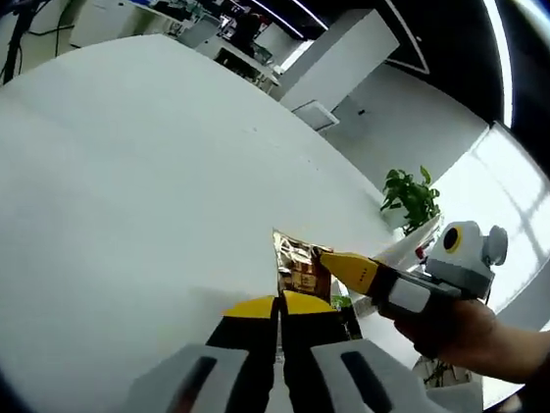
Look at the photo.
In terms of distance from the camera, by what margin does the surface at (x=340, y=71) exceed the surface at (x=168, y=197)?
Around 214.9 centimeters
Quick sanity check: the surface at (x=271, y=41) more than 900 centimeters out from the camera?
No
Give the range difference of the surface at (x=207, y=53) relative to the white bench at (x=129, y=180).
Around 140.5 centimeters
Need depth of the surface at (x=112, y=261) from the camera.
Around 11.2 centimeters
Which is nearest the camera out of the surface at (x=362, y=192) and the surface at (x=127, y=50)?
The surface at (x=127, y=50)
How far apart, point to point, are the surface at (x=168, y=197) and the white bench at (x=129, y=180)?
Around 4.4 centimeters
